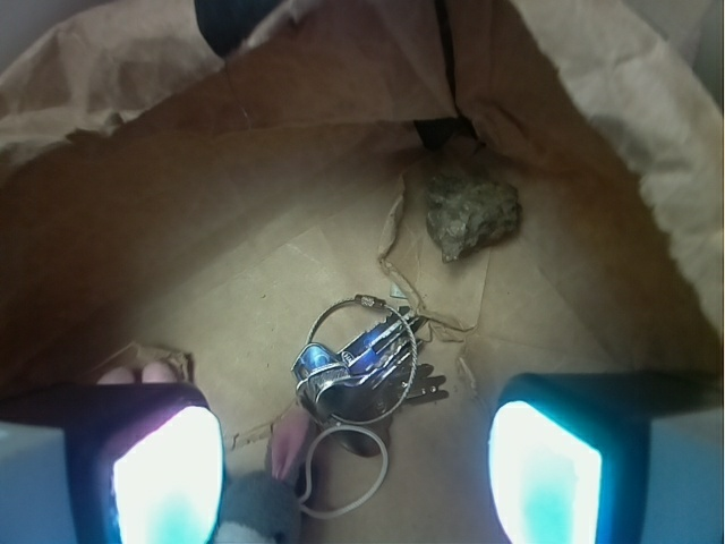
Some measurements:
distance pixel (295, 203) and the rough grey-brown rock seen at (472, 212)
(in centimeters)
7.5
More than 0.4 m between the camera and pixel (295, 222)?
No
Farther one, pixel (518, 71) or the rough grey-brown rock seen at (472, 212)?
rough grey-brown rock seen at (472, 212)
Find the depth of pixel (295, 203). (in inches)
6.5
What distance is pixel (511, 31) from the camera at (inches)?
2.4
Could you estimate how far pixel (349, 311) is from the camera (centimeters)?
15.8
